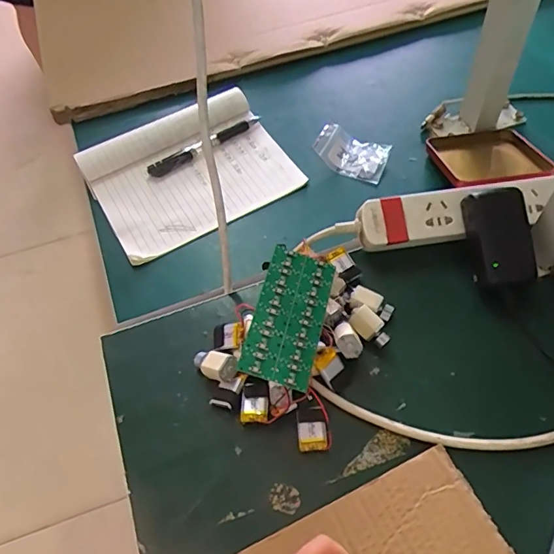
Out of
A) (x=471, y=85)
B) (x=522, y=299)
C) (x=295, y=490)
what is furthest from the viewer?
(x=471, y=85)

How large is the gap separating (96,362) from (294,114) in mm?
1344

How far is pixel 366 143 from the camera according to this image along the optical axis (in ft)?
1.782

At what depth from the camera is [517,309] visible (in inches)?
16.31

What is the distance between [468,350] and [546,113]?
1.099 ft

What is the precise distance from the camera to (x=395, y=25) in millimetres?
672

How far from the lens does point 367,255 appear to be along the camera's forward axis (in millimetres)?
454

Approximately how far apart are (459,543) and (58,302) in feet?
4.883

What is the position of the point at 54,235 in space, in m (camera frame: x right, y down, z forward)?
(-0.677, -0.126, 1.481)

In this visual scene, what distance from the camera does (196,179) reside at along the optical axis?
0.527 metres

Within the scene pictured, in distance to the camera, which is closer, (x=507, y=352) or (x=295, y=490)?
(x=295, y=490)

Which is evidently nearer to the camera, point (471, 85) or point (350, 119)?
point (471, 85)

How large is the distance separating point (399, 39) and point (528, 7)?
9.87 inches

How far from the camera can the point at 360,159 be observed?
1.733 feet

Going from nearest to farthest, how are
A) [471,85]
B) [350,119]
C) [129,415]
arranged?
[129,415] < [471,85] < [350,119]

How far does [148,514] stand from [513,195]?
1.240 ft

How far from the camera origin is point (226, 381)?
0.375 m

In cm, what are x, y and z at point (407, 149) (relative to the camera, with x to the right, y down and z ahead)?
(14.5, -14.1, 54.0)

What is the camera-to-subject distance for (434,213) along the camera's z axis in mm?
435

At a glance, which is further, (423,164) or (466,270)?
(423,164)

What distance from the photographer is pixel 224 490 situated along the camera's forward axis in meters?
0.344

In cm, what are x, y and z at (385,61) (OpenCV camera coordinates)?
(14.5, -28.9, 65.0)

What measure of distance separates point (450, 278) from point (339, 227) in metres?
0.109
